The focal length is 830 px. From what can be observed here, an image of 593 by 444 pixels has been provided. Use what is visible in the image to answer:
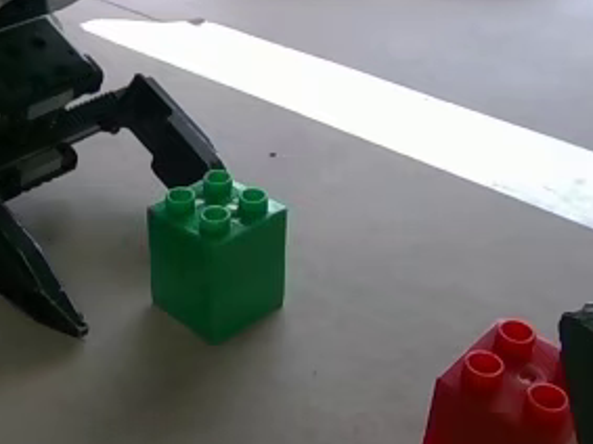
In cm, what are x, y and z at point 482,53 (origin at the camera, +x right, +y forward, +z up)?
(9.6, 45.2, 8.8)

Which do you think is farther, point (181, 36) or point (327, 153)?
point (181, 36)

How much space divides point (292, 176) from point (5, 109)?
4.70 inches

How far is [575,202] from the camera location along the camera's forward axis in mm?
333

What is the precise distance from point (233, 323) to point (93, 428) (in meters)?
0.055

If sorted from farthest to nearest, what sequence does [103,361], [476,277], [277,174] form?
[277,174], [476,277], [103,361]

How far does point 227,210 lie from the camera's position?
0.810 ft

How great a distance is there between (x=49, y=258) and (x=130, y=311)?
0.042 metres

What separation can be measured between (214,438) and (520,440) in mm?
78

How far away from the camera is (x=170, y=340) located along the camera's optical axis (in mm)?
252

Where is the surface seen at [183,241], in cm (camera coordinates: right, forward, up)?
(-3.4, 24.6, -0.6)

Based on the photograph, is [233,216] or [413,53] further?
[413,53]

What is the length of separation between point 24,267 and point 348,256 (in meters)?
0.110

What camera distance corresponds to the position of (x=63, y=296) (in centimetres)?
25.6

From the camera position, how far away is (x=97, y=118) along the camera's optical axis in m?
0.300

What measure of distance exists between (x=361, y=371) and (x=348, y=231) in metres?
0.074

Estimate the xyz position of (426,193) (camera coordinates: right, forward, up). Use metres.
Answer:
(0.049, 0.332, 0.011)

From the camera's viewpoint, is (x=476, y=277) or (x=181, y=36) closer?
(x=476, y=277)

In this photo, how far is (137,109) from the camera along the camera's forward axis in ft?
1.013

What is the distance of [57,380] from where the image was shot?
0.235 metres

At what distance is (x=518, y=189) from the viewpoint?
33.9cm

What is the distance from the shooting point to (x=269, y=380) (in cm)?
24.0

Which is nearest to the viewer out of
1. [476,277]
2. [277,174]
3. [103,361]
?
[103,361]
